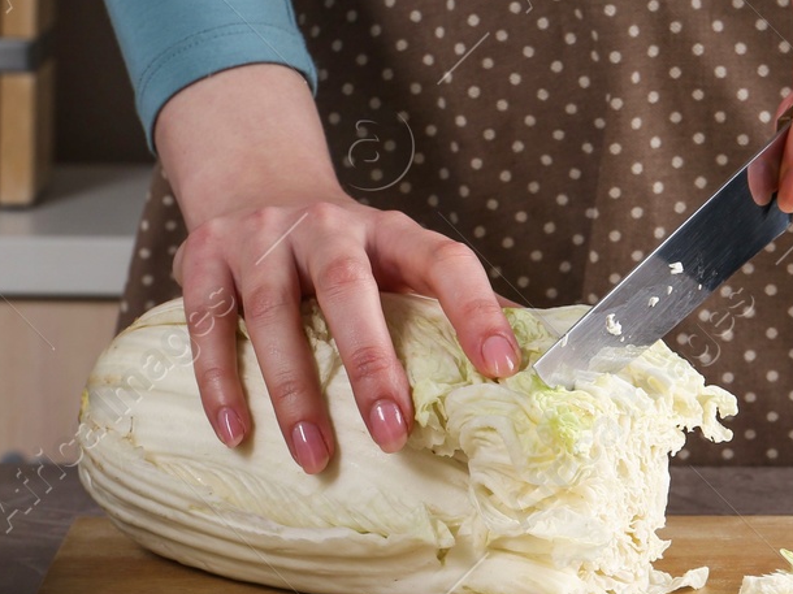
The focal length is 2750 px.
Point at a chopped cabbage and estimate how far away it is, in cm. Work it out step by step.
Location: (421, 503)
Opposite edges: (85, 452), (720, 441)
Apparent span = √((720 - 85)² + (452 - 441)²) = 635 px
Real span ≈ 21.3 cm
Distance = focal length · real span / apparent span = 2750 · 21.3 / 635 = 92.2 cm
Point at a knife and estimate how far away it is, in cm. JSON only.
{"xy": [692, 261], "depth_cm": 91.1}
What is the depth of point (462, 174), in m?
1.113
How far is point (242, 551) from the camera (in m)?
0.929
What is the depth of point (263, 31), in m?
0.994
